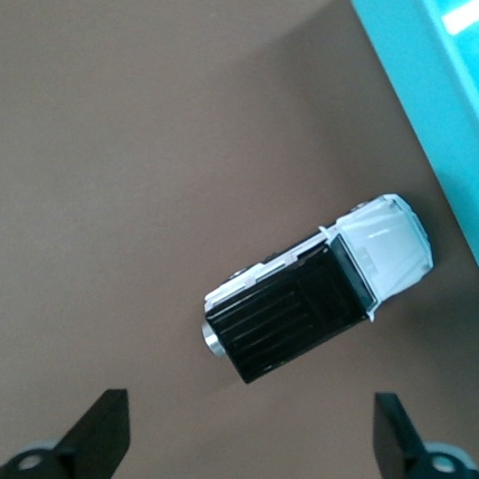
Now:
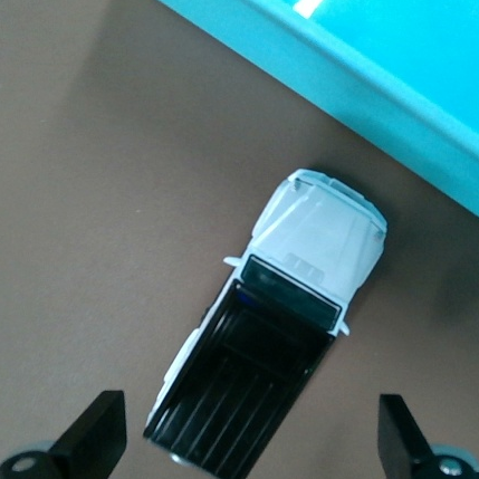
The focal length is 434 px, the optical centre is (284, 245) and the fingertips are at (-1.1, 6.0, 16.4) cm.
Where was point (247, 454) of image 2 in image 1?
[267, 362]
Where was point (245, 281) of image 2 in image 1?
[331, 249]
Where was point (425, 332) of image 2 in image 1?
[411, 352]
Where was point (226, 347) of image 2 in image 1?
[297, 284]
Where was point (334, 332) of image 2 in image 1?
[368, 313]
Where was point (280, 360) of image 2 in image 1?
[327, 312]
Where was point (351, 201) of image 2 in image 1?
[420, 234]
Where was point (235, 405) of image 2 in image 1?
[279, 326]
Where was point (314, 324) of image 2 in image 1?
[359, 301]
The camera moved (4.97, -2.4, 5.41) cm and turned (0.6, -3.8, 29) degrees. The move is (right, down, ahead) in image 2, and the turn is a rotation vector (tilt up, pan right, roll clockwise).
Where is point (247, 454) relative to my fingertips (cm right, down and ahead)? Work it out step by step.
Match in image 1: (267, 362)
Lens distortion: small
Corrected for the turn = (267, 362) rotated by (-0.6, 3.8, -29) degrees = (355, 354)
Shift in x = 355 - 247 = 108 px
Pixels from centre = 355 - 284 = 71 px
Depth = (focal length * move right - pixels from centre * move ahead) / shift = (434 * 4.97 - 71 * 5.41) / 108 = (2156.98 - 384.11) / 108 = 1772.87 / 108 = 16.4 cm
Right of the camera: about -1.4 cm
Down from the camera: about 8.1 cm
From the fingertips = (right, down, depth) - fingertips = (-1.4, 8.1, 16.4) - (-1.1, 6.0, 16.4) = (-0.3, 2.1, 0.0) cm
If I closed now, would that point be between the fingertips? no
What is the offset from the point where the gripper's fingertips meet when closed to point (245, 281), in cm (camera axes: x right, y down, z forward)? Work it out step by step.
Match in image 1: (331, 249)
Lens distortion: small
Corrected for the turn = (331, 249) rotated by (-0.6, 3.8, -29) degrees = (356, 223)
Shift in x = 356 - 245 = 111 px
Pixels from centre = 356 - 284 = 72 px
Depth = (focal length * move right - pixels from centre * move ahead) / shift = (434 * 4.97 - 72 * 5.41) / 111 = (2156.98 - 389.52) / 111 = 1767.46 / 111 = 15.9 cm
Right of the camera = (x - centre x) * depth / focal length = (245 - 284) * 15.9 / 434 = -1.4 cm
Down from the camera = (y - centre y) * depth / focal length = (281 - 245) * 15.9 / 434 = 1.3 cm
From the fingertips = (right, down, depth) - fingertips = (-1.4, 1.3, 15.9) - (-1.1, 6.0, 16.4) = (-0.3, -4.7, -0.5) cm
If I closed now, would that point be between the fingertips? no
